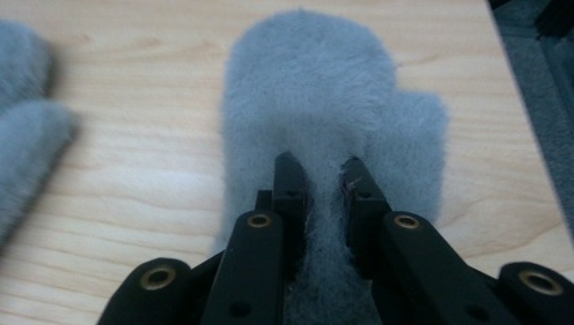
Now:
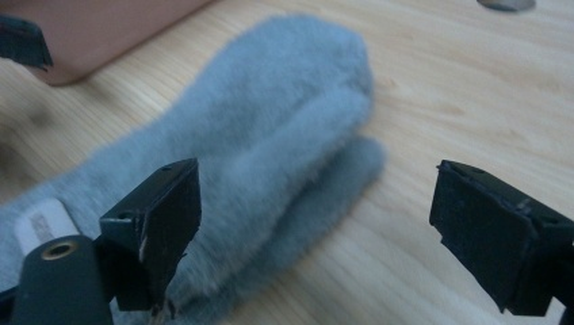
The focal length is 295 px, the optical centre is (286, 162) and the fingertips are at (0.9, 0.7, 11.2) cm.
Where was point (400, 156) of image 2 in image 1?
[101, 108]
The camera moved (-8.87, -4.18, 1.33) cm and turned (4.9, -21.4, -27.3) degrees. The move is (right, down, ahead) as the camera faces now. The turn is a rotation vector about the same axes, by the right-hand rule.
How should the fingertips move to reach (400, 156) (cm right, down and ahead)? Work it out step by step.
Match in image 1: (101, 108)
Lens distortion: small
Corrected for the turn = (101, 108) rotated by (-4.9, 21.4, 27.3) degrees = (261, 94)
Shift in x = 261 - 400 = -139 px
Pixels from centre = 261 - 286 = -25 px
Depth = (focal length * move right - pixels from centre * move ahead) / shift = (295 * (-8.87) - (-25) * 1.33) / (-139) = (-2616.65 - (-33.25)) / (-139) = -2583.4 / (-139) = 18.6 cm
Right of the camera = (x - centre x) * depth / focal length = (400 - 286) * 18.6 / 295 = 7.2 cm
Down from the camera = (y - centre y) * depth / focal length = (156 - 162) * 18.6 / 295 = -0.4 cm
From the fingertips = (right, down, depth) - fingertips = (7.2, -0.4, 18.6) - (0.9, 0.7, 11.2) = (6.3, -1.1, 7.4) cm
If I closed now, would that point be between the fingertips? no
